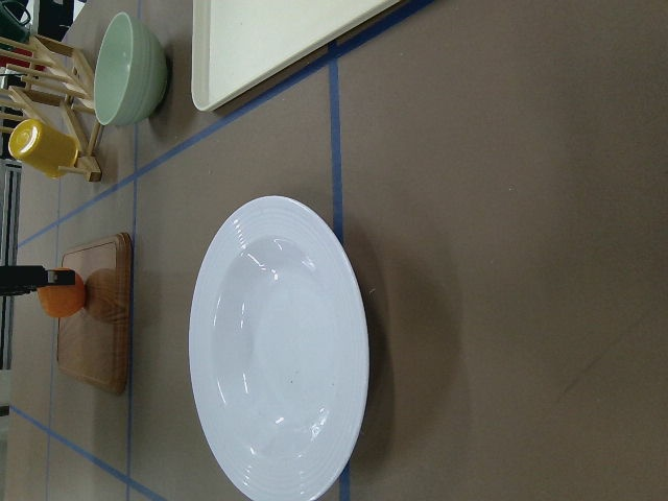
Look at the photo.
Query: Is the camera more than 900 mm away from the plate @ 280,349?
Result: no
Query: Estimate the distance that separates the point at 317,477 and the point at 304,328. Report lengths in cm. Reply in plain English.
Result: The point at 317,477 and the point at 304,328 sit about 10.4 cm from each other.
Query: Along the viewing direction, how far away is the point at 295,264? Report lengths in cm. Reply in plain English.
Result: In camera coordinates, the point at 295,264 has a depth of 36.7 cm.
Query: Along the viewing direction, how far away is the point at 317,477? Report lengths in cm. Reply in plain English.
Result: The camera is separated from the point at 317,477 by 30.6 cm.
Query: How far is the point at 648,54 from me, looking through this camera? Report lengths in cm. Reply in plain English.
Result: The point at 648,54 has a depth from the camera of 21.5 cm.
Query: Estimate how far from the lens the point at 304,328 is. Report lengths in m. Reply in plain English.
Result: The camera is separated from the point at 304,328 by 0.364 m.
